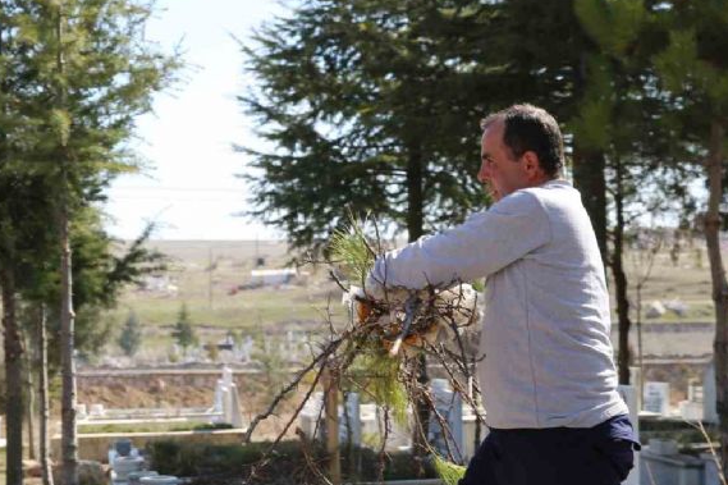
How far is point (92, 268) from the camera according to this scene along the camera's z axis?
1386cm

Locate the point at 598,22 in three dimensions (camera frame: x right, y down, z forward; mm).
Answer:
(1832, -1723, 10413)

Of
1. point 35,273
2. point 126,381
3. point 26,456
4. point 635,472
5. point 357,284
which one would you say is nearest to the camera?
point 357,284

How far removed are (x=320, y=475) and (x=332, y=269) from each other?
813 millimetres

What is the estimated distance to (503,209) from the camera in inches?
156

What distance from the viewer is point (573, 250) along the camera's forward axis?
4.00 metres

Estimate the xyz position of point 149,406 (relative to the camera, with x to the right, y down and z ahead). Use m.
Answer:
(-6.94, 5.29, 41.63)

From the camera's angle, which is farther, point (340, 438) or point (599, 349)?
point (340, 438)

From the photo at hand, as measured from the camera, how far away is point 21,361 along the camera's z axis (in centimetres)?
1118

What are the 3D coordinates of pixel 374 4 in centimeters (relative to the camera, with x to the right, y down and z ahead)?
(13, -311, 1721)

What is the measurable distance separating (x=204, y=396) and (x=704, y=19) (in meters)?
34.1

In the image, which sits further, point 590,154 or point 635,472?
point 590,154

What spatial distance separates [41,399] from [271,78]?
20.0 feet

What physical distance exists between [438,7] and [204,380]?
96.3 feet

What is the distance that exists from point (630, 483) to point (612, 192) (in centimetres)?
1100

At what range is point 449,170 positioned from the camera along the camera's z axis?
17.8 metres

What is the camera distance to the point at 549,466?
12.6 feet

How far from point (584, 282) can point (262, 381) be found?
2985 cm

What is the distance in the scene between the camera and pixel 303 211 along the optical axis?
18217 mm

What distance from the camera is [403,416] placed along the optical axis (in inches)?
198

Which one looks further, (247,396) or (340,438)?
(247,396)

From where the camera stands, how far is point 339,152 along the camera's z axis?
18435 millimetres

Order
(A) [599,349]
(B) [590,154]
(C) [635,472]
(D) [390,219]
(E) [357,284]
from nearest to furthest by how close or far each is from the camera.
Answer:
(A) [599,349] < (E) [357,284] < (C) [635,472] < (B) [590,154] < (D) [390,219]
